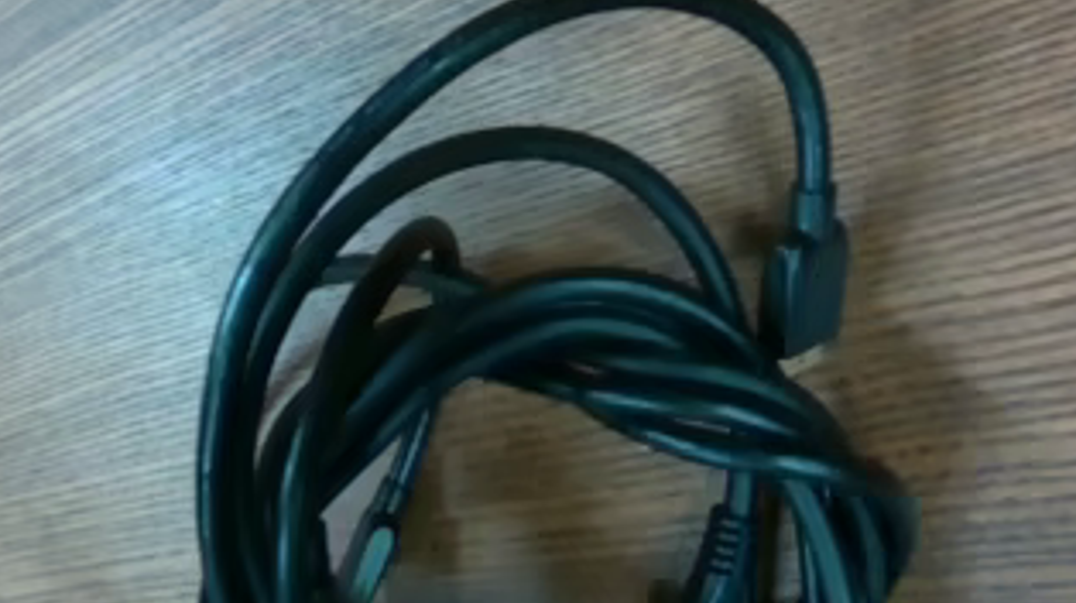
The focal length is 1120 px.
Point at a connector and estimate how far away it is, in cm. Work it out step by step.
Position in the image: (807, 272)
Edge pixels: (805, 190), (805, 351)
Span in the image = 351 - 190 = 161 px
Real span ~ 2.7 cm
Distance from the camera = focal length * real span / span in the image = 1120 * 2.7 / 161 = 18.8 cm
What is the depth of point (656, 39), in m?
0.205
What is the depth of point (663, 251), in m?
0.209
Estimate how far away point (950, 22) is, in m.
0.178
